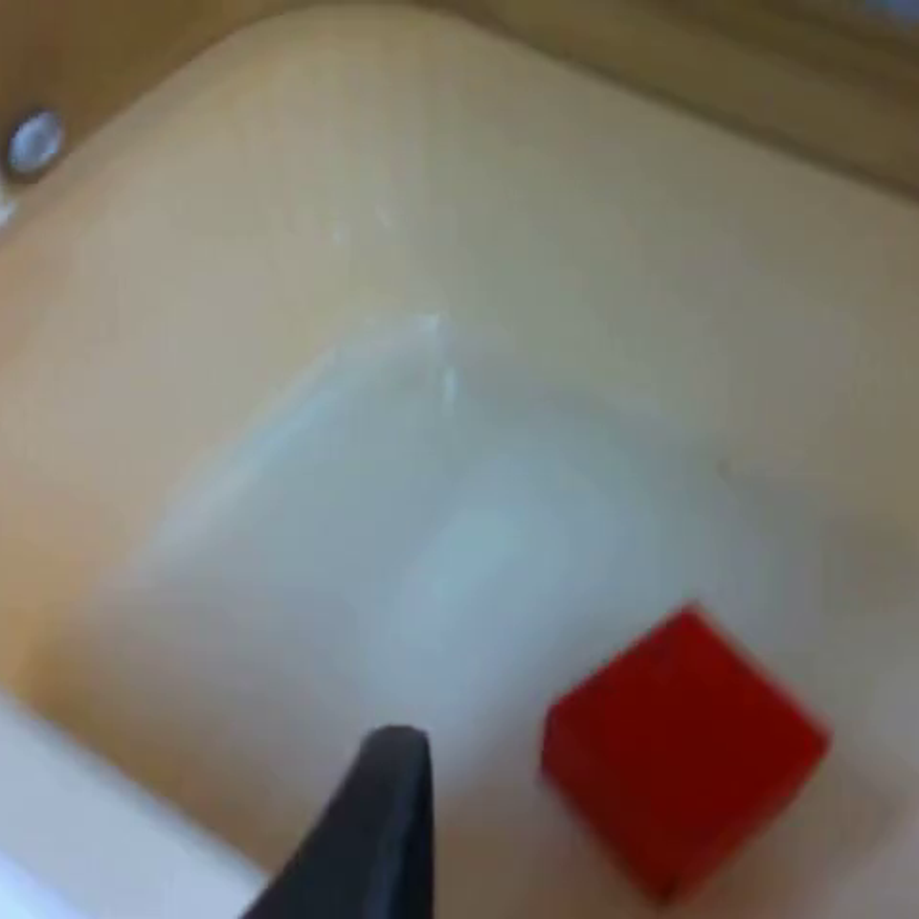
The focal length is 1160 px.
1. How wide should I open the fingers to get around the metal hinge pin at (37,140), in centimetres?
Probably around 1.2 centimetres.
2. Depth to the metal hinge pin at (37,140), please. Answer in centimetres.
Somewhere near 26.9 centimetres.
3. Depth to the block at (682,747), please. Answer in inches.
Roughly 10.9 inches from the viewpoint.
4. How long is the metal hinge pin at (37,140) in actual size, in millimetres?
Roughly 17 millimetres at its longest.
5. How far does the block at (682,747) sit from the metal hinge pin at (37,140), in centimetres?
Roughly 20.5 centimetres.
